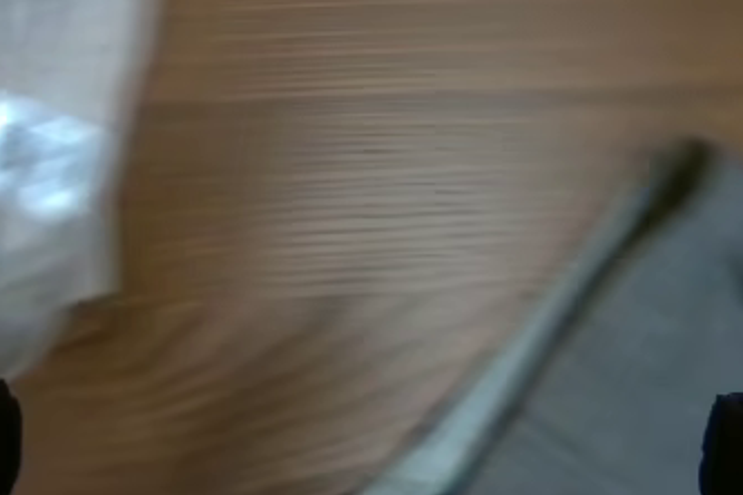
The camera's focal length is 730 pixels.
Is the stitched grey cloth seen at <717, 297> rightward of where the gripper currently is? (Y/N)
Y
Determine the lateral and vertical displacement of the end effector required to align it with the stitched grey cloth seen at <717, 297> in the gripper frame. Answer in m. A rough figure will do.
0.16 meters to the right, 0.13 meters down
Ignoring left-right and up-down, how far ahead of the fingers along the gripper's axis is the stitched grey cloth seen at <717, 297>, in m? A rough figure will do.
Approximately 0.20 meters
